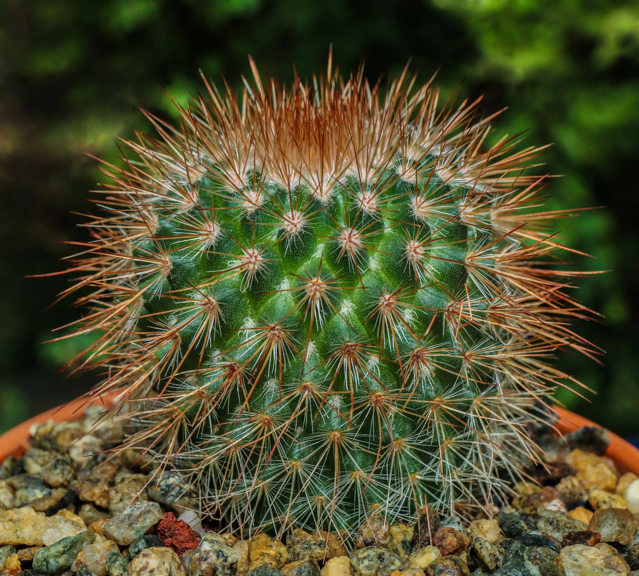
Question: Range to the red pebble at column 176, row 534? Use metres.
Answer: 0.126 metres

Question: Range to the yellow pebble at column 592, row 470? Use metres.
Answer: 0.145 metres

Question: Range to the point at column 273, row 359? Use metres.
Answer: 0.120 metres

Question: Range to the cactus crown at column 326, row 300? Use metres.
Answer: 0.118 metres

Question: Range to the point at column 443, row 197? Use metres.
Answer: 0.128 metres

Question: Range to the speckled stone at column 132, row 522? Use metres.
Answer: 0.127 metres

